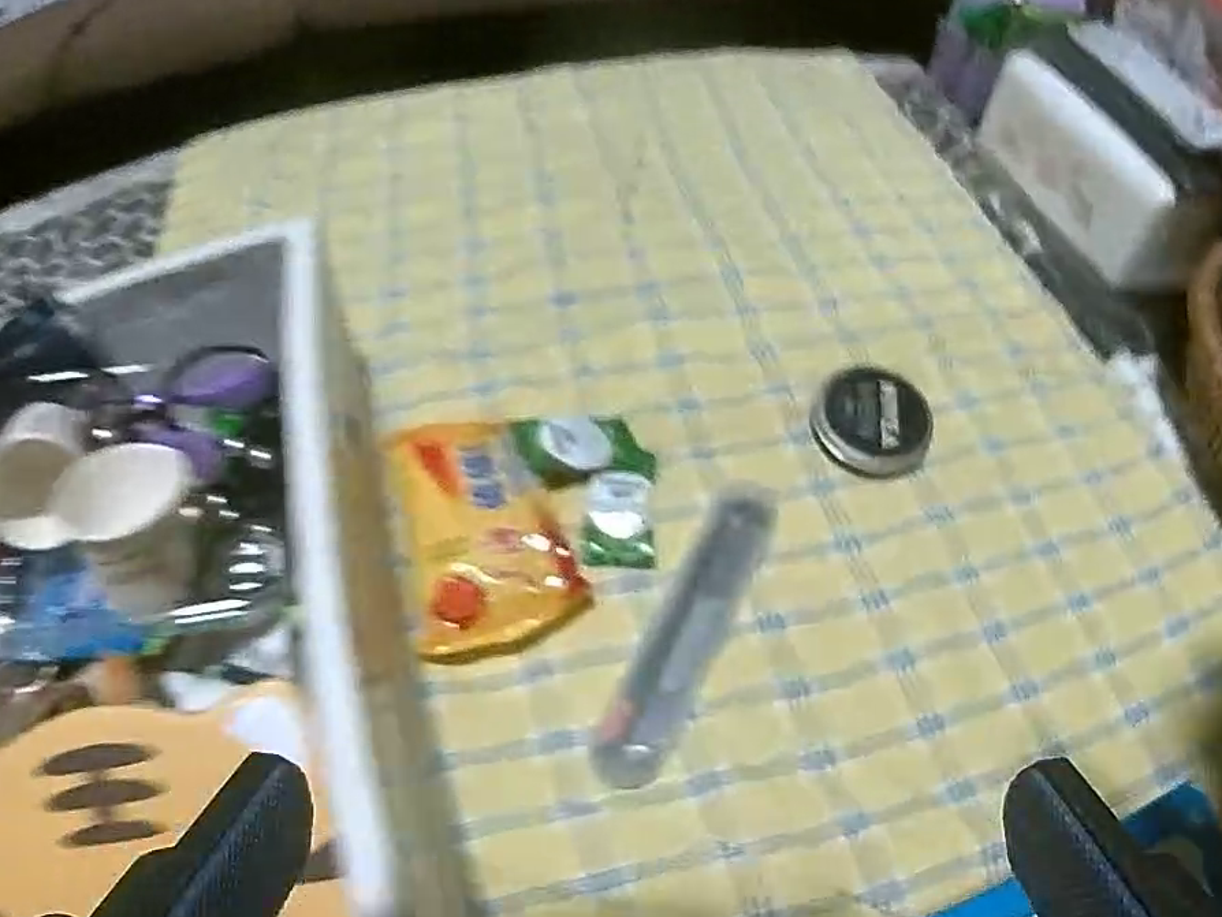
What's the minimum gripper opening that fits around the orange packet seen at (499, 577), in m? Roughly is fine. 0.06 m
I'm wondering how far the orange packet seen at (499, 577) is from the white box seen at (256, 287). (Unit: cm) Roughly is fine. 16 cm
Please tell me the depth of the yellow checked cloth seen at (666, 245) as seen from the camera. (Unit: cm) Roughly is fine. 46 cm
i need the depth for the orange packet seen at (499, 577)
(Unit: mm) 317 mm
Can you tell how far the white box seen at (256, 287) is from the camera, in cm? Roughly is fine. 32 cm
